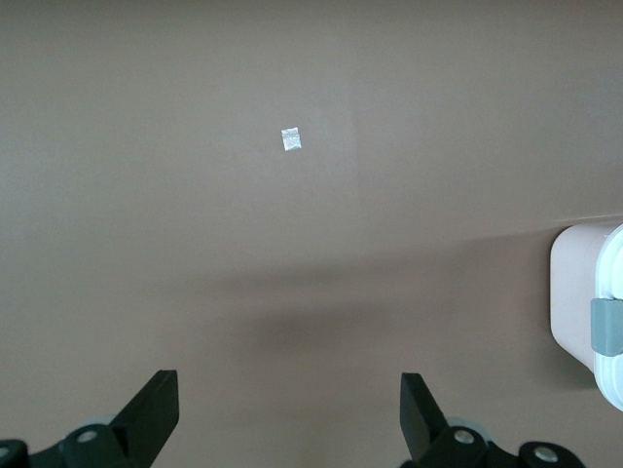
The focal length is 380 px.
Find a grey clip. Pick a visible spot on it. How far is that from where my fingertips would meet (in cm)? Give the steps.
Where the fingertips would meet: at (290, 381), depth ≈ 16.4 cm
Grey clip: at (606, 311), depth ≈ 41.6 cm
Ahead = object depth − fingertip depth = 41.6 − 16.4 = 25.2 cm
Right of the fingertips ≈ 33.6 cm
Down from the fingertips ≈ 1.9 cm
Straight-line distance = √(ahead² + right² + down²) = √(25.2² + 33.6² + 1.9²) = 42.0 cm
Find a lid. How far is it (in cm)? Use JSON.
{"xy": [608, 275], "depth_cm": 41.5}
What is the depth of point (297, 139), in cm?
53.0
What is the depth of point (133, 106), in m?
0.52
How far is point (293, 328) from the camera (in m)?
0.57
